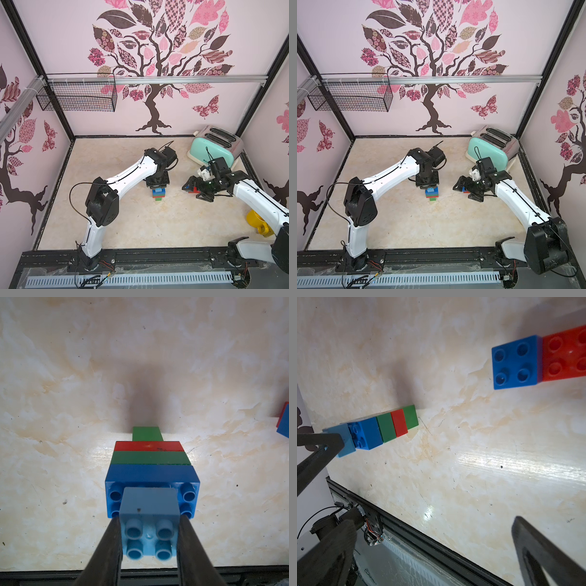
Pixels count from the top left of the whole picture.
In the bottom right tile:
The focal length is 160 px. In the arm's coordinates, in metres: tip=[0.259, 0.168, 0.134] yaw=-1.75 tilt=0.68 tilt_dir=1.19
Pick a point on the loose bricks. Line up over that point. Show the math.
Loose bricks: at (570, 357)
Spot straight below the gripper: (503, 452)
Error right in the picture ≈ 0.042 m
Error up in the picture ≈ 0.091 m
Picture right, in the arm's axes = (cos(yaw), sin(yaw)) = (cos(-1.75), sin(-1.75)) = (-0.178, -0.984)
Picture up, in the arm's axes = (-sin(yaw), cos(yaw)) = (0.984, -0.178)
Move = error right × picture right + error up × picture up = 0.042 × (-0.178, -0.984) + 0.091 × (0.984, -0.178) = (0.082, -0.058) m
Goal = tip + move = (0.259, 0.168) + (0.082, -0.058) = (0.341, 0.110) m
Length of the move = √(0.082² + (-0.058)²) = 0.100 m
Lined up before moving (within 0.02 m)? 0.100 ≥ 0.02, so no
